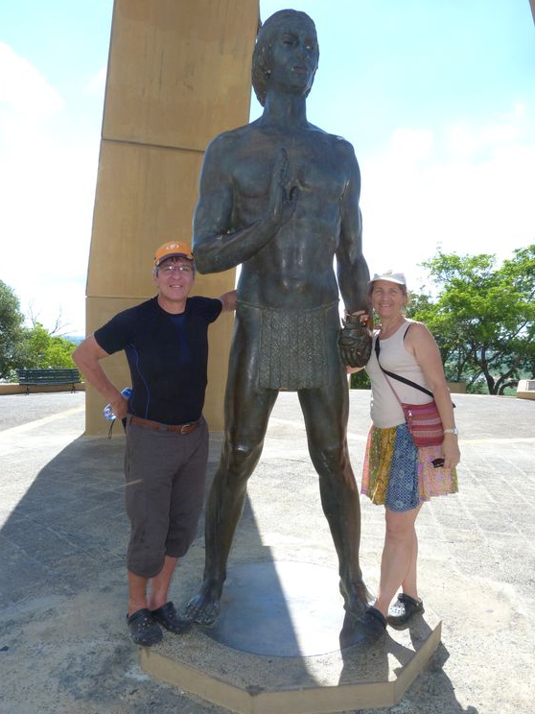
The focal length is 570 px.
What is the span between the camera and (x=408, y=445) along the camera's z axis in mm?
2504

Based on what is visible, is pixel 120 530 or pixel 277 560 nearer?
pixel 277 560

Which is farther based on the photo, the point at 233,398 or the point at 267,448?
the point at 267,448

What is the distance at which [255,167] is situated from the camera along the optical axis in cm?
243

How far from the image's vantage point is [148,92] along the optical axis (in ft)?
25.6

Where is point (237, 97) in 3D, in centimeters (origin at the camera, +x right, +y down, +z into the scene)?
(-43, -368, 806)

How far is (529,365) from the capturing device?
90.7 feet

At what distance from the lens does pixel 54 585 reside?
3244 millimetres

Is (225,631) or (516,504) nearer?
(225,631)

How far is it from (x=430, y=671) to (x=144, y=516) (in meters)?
1.38

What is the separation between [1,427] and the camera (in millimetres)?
9342

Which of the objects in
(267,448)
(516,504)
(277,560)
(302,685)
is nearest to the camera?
(302,685)

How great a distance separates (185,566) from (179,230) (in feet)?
18.4

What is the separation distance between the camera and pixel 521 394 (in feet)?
54.1

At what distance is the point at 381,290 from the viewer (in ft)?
8.34

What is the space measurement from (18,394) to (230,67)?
11757 mm

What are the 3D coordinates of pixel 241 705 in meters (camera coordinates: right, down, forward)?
(-0.10, 1.29, 2.11)

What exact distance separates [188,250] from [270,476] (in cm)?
373

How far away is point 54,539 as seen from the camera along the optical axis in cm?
399

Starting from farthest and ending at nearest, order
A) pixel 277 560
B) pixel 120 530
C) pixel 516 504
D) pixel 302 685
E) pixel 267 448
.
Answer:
pixel 267 448 > pixel 516 504 > pixel 120 530 > pixel 277 560 > pixel 302 685

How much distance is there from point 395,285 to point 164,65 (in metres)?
6.75

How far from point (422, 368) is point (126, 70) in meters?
7.15

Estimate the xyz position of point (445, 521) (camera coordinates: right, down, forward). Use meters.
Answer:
(1.40, 1.29, 4.48)
